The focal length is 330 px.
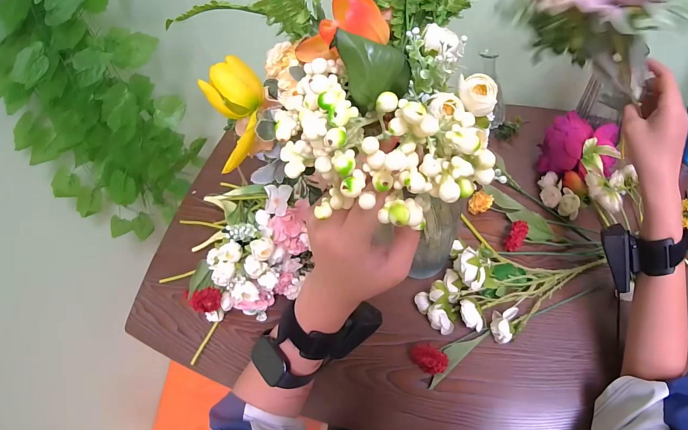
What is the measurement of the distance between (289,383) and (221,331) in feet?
0.71

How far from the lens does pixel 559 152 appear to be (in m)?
0.40

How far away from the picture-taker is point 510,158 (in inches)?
19.68

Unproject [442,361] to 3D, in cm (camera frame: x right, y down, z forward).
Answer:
(10.4, 15.9, 32.3)

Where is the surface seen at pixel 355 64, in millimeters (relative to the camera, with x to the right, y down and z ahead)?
(5, -75, 153)

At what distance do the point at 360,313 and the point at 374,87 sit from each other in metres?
0.22

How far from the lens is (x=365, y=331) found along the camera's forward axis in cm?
31.0

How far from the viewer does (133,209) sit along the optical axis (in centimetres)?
68.8

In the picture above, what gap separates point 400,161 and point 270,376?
0.798 feet

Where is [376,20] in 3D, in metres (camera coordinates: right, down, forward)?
(0.016, -0.111, 0.164)

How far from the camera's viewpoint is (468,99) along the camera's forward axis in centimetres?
16.5

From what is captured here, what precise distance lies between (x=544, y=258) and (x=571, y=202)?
90 mm

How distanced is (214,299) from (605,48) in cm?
52.2

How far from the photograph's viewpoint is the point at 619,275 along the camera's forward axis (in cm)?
24.3

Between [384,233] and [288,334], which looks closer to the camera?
[384,233]

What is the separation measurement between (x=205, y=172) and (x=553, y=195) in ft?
2.21

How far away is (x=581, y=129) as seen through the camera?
1.308 ft

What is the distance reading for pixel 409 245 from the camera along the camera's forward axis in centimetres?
23.0

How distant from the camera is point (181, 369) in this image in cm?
81.5
